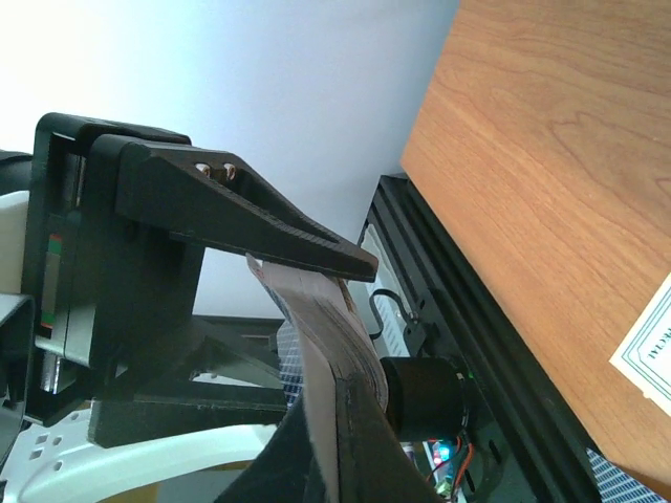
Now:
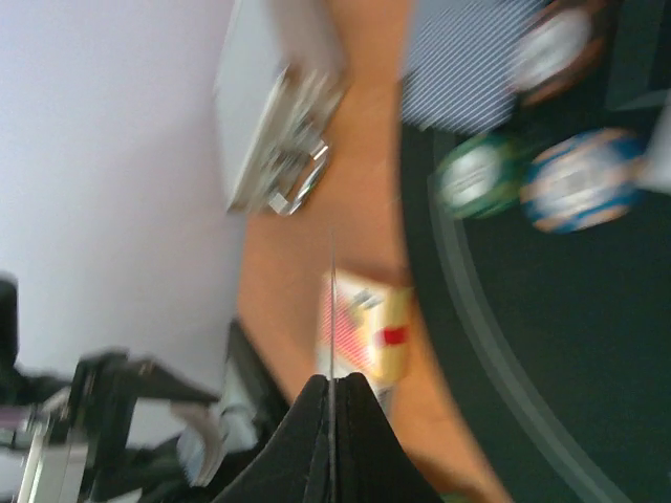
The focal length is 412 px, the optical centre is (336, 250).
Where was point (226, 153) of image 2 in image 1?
out of view
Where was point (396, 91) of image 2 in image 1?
out of view
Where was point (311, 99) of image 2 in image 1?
out of view
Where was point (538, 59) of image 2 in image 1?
out of view
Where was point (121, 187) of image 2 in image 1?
out of view
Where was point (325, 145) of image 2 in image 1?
out of view
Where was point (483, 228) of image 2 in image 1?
out of view
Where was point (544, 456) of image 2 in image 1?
out of view
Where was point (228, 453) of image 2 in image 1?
[387, 358]
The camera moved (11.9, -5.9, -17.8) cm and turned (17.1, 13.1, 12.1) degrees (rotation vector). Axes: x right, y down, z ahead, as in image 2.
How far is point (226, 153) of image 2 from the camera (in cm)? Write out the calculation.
In image 1: out of view, so can't triangulate
Depth ≈ 49.9 cm
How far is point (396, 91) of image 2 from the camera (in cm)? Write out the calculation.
In image 1: out of view, so can't triangulate
Depth ≈ 30.4 cm
